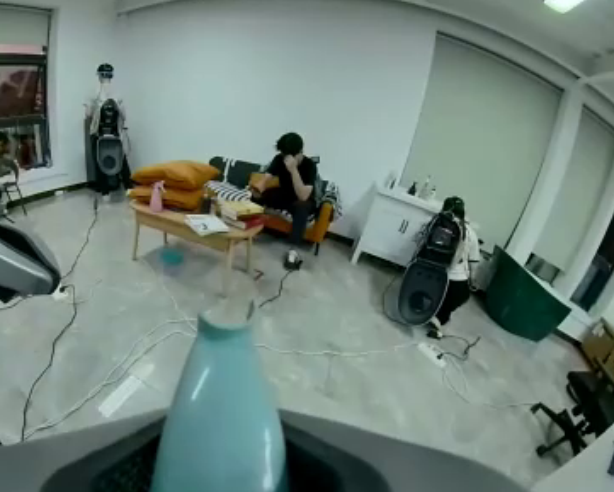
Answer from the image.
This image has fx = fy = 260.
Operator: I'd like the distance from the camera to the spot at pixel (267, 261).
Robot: The depth is 222.1 cm.
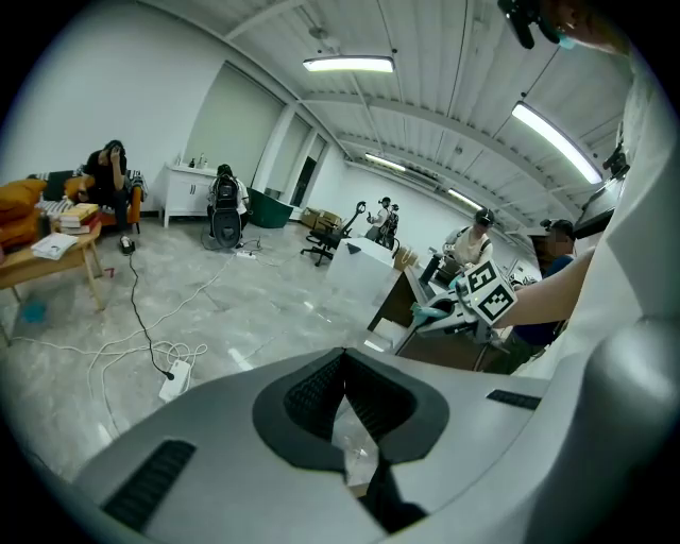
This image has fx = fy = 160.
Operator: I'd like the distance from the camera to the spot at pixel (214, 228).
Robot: The depth is 148.0 cm.
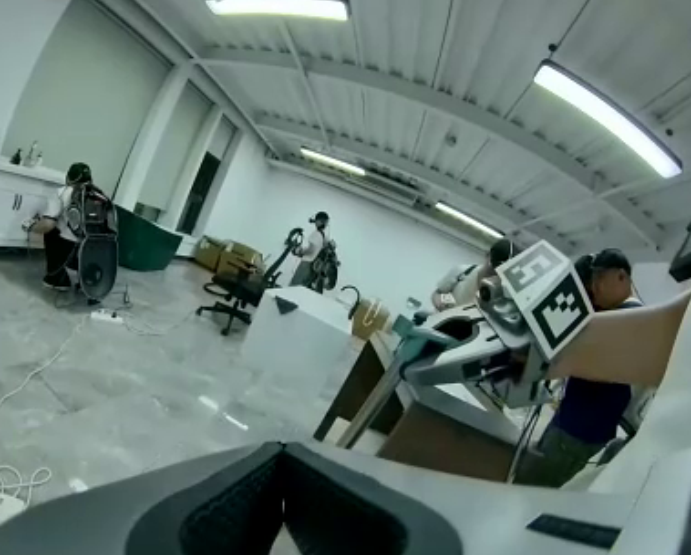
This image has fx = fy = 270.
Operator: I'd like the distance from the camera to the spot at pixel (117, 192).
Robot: The depth is 260.5 cm.
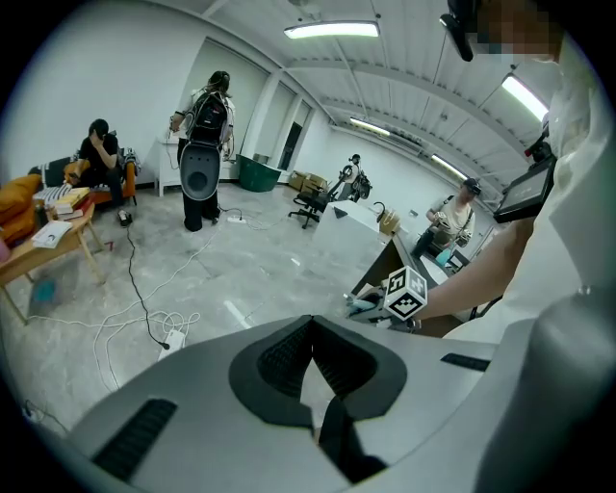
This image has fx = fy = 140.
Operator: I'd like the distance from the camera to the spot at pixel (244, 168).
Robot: The depth is 253.0 cm.
